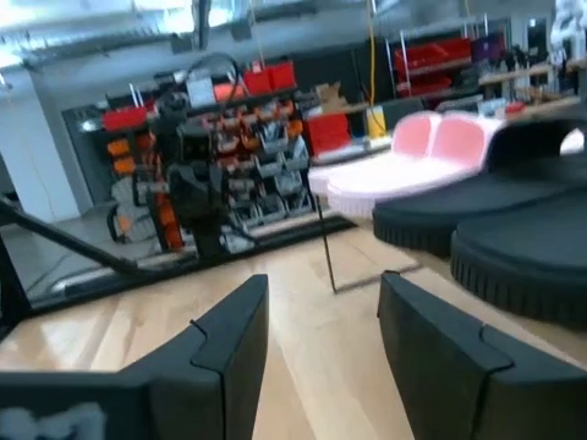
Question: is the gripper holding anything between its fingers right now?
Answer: no, it's empty

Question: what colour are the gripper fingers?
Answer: black

Question: How far off is the black slides seen at <552, 238> from whoever took this picture (cm)? Tell me briefly.
Answer: Somewhere near 17.3 cm.

Question: Please report the distance between the lens and the surface at <28, 219>. Use cm. Tell me briefly.
Answer: Estimated at 66.4 cm.

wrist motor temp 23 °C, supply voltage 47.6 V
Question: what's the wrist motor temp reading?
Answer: 23 °C

Question: does the surface at <339, 383> exceed 30 cm in distance from the camera
True or false?
Answer: true

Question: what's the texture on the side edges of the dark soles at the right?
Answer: ribbed, with vertical ridges

